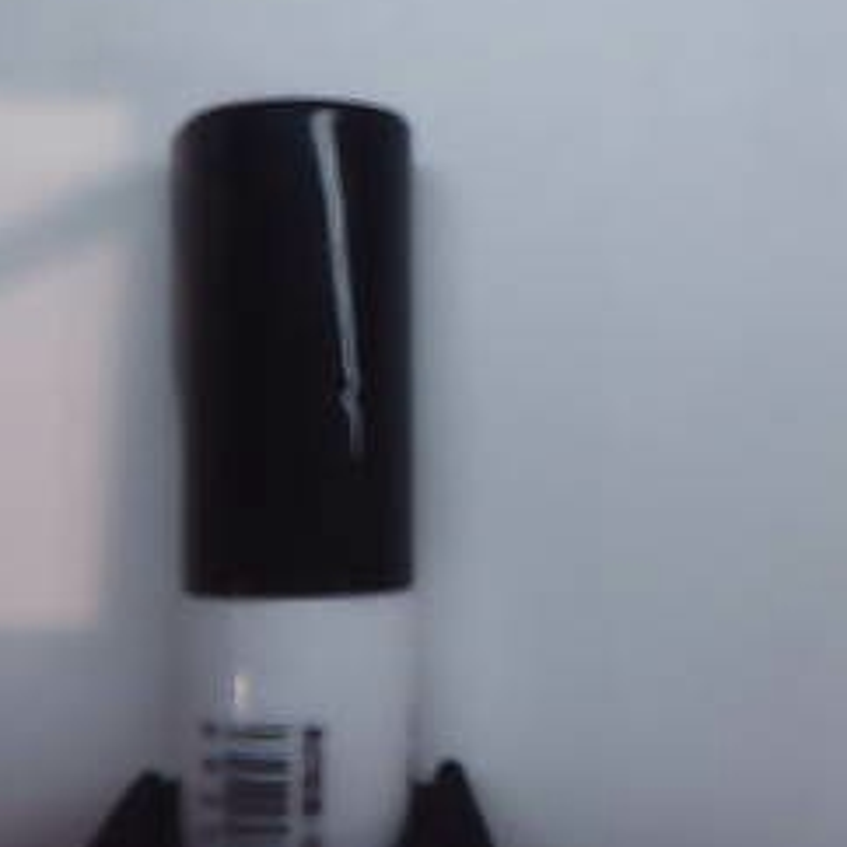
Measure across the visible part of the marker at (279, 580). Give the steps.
Real size ≈ 1.4 cm
Edge pixels: (188, 582), (412, 579)
Size in the image = √((412 − 188)² + (582 − 579)²) = 224 px
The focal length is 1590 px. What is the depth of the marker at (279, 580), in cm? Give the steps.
Distance = focal length × real size ÷ size in the image = 1590 × 1.4 ÷ 224 = 9.9 cm
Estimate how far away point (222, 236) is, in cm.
9.9
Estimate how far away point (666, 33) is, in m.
0.116
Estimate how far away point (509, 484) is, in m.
0.112
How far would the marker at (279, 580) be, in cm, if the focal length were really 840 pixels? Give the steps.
Distance = focal length × real size ÷ size in the image = 840 × 1.4 ÷ 224 = 5.2 cm
